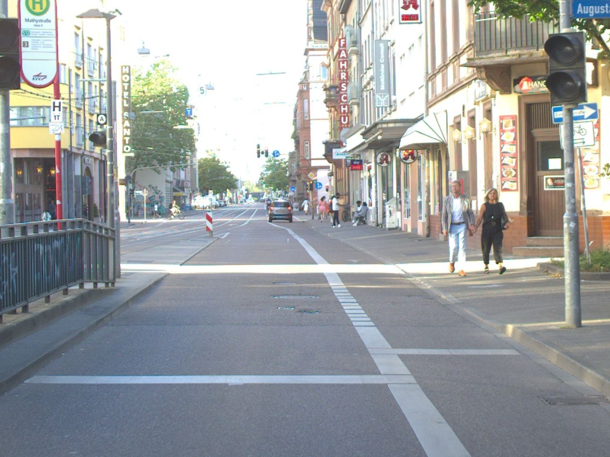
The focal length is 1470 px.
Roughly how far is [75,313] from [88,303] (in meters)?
1.02

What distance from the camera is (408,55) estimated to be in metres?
57.8

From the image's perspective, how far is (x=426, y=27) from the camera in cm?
5048

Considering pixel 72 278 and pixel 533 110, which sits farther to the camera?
pixel 533 110

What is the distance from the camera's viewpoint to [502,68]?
1232 inches

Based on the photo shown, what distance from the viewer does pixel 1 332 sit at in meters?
13.0

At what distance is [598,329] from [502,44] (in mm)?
16699

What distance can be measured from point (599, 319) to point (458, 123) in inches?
996

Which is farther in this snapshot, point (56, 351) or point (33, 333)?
point (33, 333)

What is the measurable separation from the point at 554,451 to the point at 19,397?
4.25 m

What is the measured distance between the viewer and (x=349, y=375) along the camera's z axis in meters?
12.2

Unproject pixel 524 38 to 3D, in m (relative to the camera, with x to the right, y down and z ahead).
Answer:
(4.59, -3.94, 30.63)

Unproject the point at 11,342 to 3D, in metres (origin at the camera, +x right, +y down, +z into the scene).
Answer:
(-2.68, 1.04, 13.39)

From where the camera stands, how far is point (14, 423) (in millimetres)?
9629

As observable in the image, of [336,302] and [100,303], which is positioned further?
[336,302]

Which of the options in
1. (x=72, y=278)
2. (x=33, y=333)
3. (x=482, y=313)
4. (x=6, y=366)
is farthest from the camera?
(x=482, y=313)

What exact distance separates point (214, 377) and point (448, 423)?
9.92ft

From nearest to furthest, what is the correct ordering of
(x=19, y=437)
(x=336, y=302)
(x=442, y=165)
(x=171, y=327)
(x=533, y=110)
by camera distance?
(x=19, y=437)
(x=171, y=327)
(x=336, y=302)
(x=533, y=110)
(x=442, y=165)

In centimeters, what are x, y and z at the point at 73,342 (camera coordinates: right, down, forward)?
(-222, 109, 1412)

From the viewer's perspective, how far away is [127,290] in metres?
21.9

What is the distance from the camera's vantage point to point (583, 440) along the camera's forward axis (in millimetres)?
9030

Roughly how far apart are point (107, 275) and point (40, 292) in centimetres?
541

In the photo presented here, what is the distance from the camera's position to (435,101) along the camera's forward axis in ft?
159
